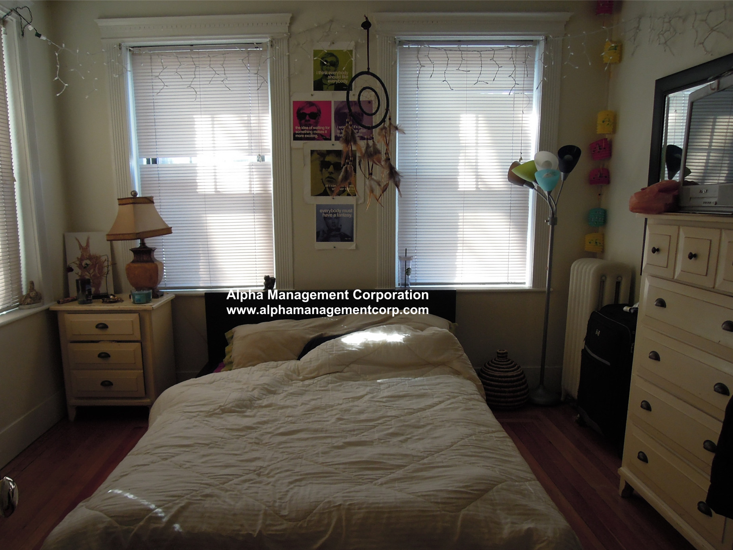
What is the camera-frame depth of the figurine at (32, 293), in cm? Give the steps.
Edge pixels: (31, 280), (31, 308)
Real size parallel to the image plane ≈ 15.7 cm
Size in pixels = 308 - 280 = 28 px
Focal length ≈ 560 px
Distance from the camera = focal length * real size / size in pixels = 560 * 15.7 / 28 = 314.0 cm
